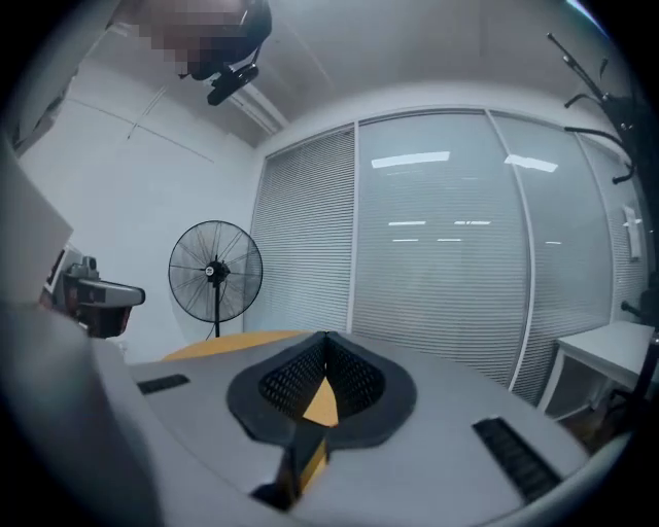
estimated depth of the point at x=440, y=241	30.4 in.
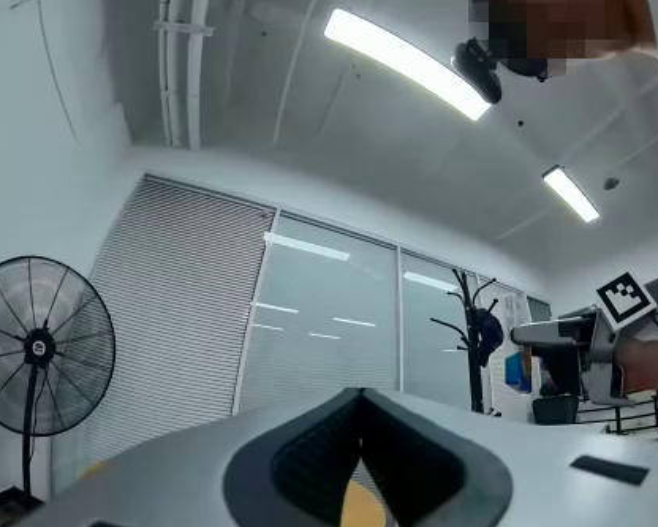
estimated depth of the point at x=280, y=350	56.5 in.
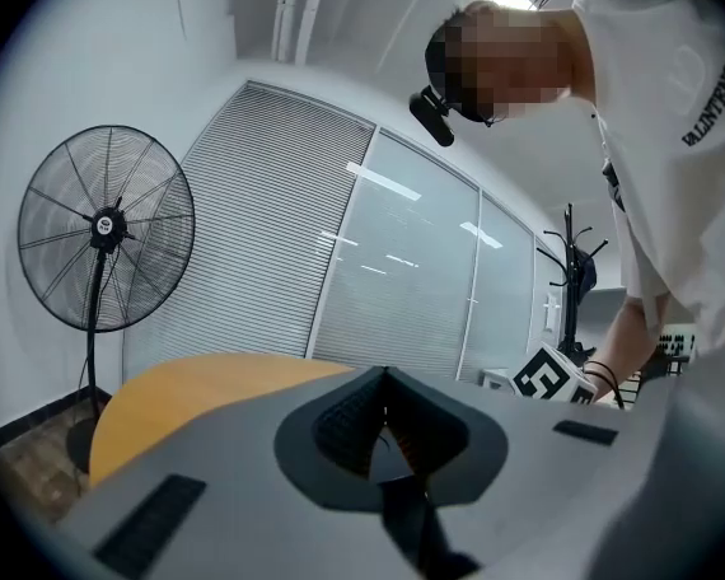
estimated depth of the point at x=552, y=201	84.2 in.
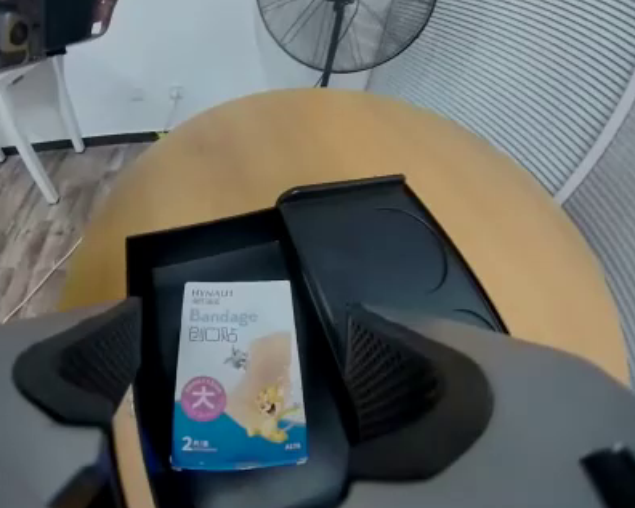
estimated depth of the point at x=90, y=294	6.5 in.
